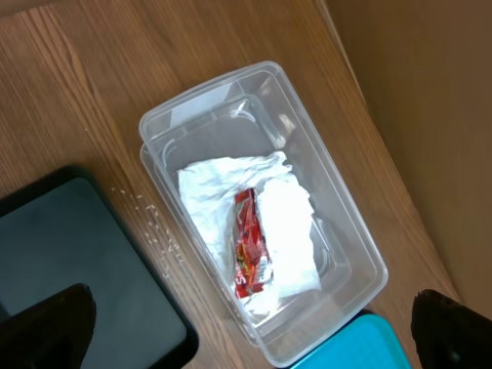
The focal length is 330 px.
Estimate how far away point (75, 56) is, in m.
0.421
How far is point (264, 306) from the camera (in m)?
0.441
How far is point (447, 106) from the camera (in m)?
0.451
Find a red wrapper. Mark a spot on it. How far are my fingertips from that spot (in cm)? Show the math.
Where the fingertips would meet: pixel (252, 303), depth ≈ 9.5 cm
Red wrapper: pixel (252, 259), depth ≈ 41.3 cm
Forward = object depth - fingertip depth = 41.3 - 9.5 = 31.8 cm
Right of the fingertips ≈ -0.3 cm
Down from the fingertips ≈ 5.8 cm
Straight-line distance = √(forward² + right² + down²) = √(31.8² + (-0.3)² + 5.8²) = 32.3 cm
